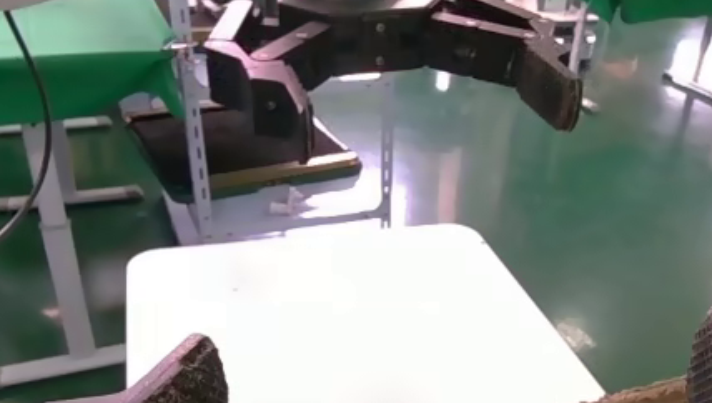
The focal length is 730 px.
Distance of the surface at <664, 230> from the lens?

Close to 251.1cm.

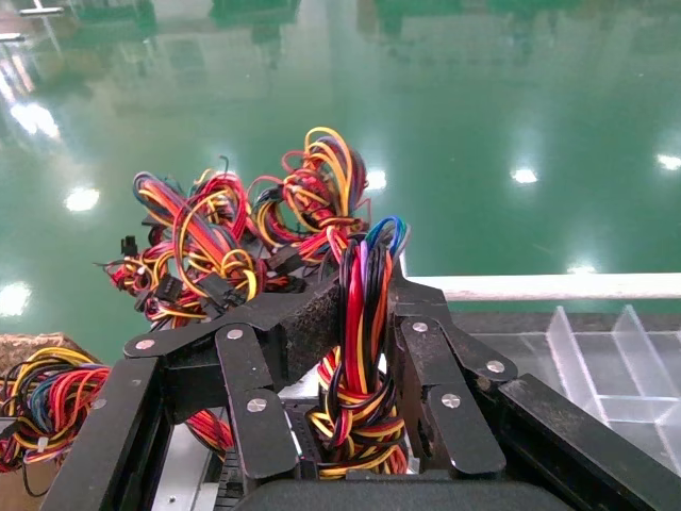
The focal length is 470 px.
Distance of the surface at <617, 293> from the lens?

Close to 48.0cm.

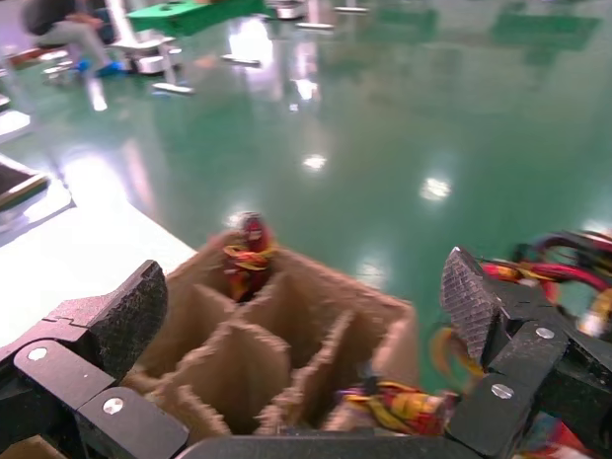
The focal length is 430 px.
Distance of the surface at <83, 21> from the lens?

Close to 354.8cm.

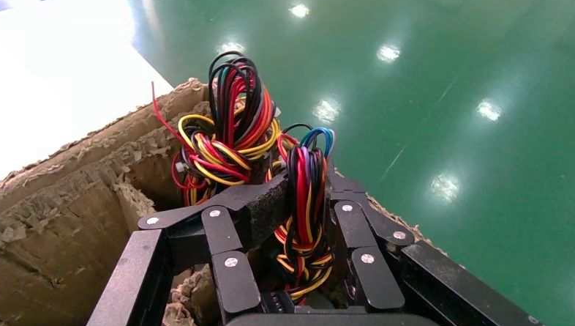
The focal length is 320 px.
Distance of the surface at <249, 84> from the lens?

Close to 17.4cm.

